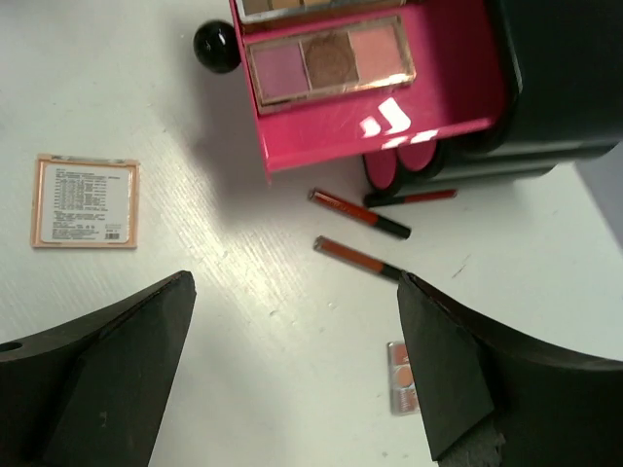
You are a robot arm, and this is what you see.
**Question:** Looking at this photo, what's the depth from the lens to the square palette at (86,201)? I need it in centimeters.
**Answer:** Approx. 29.3 centimeters.

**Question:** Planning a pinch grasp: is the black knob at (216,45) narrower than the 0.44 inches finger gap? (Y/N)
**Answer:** N.

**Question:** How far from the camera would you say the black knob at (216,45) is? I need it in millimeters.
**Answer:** Approx. 224 millimeters.

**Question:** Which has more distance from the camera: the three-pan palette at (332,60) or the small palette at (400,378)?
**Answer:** The small palette.

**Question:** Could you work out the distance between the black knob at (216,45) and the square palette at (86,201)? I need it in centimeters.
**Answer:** Approx. 16.2 centimeters.

